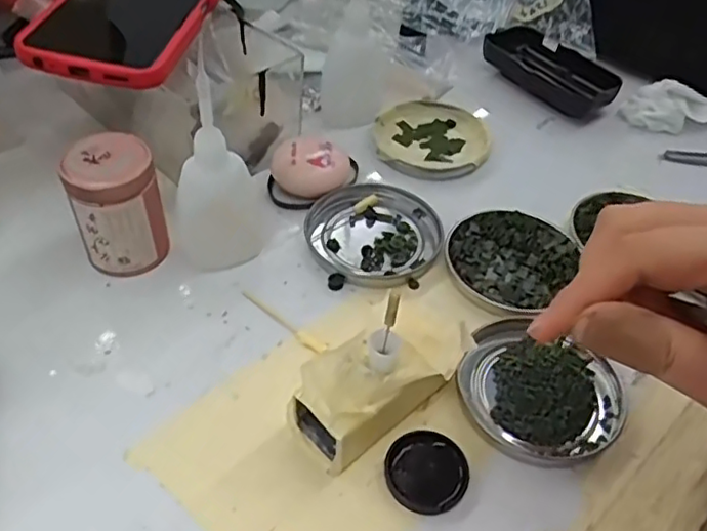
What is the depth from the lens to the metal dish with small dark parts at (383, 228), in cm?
38.0
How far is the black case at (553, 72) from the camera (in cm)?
50.8
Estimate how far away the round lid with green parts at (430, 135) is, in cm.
45.2
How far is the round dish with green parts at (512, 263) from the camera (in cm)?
37.0
